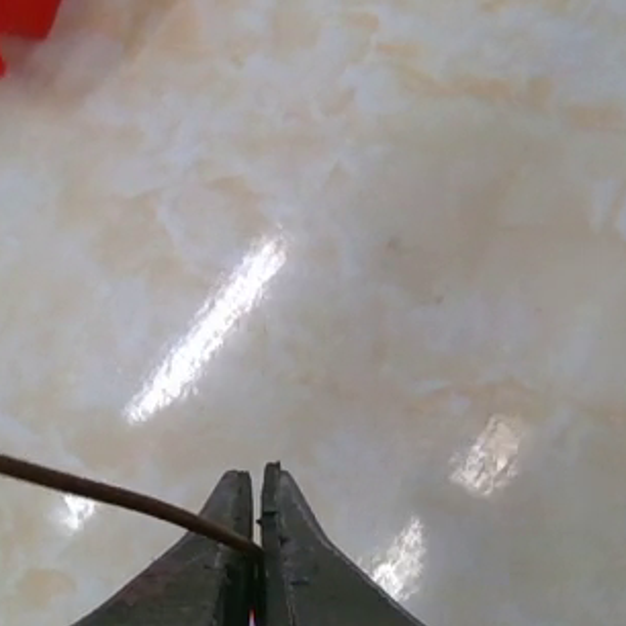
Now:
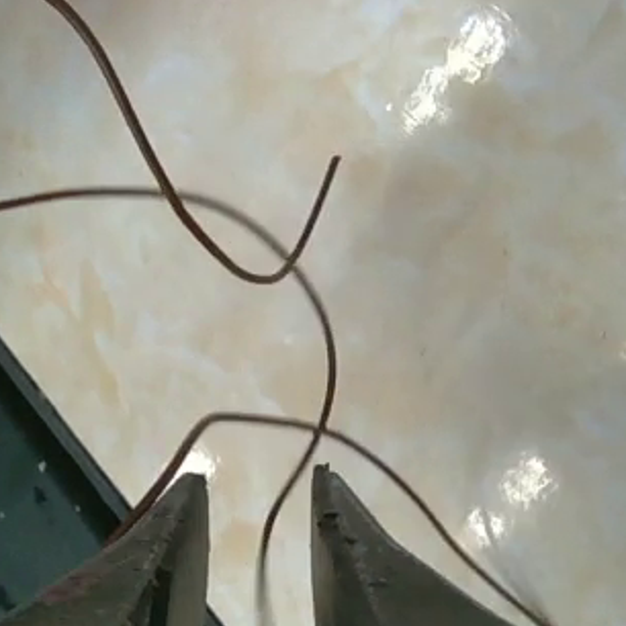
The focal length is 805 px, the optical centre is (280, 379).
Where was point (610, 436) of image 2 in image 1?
[341, 465]
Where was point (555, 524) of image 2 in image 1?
hidden
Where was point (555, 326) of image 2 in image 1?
[301, 384]
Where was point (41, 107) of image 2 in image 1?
out of view
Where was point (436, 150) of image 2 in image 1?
[217, 256]
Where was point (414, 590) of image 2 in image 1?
on the gripper
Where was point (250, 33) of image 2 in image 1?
[77, 166]
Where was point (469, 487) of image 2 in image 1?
hidden
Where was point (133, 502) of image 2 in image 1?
out of view
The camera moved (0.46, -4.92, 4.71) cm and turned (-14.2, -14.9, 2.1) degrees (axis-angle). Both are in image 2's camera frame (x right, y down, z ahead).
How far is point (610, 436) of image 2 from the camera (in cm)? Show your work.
Match in image 1: (341, 465)
Lens distortion: small
Corrected for the turn = (341, 465) rotated by (14.2, 14.9, -2.1) degrees = (562, 256)
Shift in y = 256 − 436 = -180 px
Pixels from centre = 256 − 379 = -123 px
Depth = (focal length × move down − pixels from centre × move ahead) / shift = (805 × (-4.92) − (-123) × 4.71) / (-180) = (-3960.6 − (-579.33)) / (-180) = -3381.27 / (-180) = 18.8 cm
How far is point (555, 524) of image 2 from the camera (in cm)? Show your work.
Match in image 1: hidden, so can't triangulate
Estimated depth ≈ 19.8 cm
